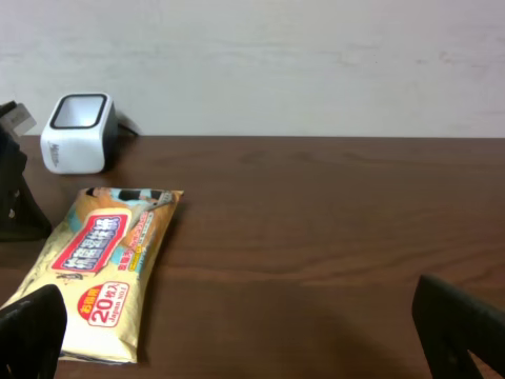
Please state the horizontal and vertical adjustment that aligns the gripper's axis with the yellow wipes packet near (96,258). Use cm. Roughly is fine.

Move 12 cm left and 10 cm down.

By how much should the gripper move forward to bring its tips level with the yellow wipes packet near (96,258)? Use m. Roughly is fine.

I'd say 0.17 m.

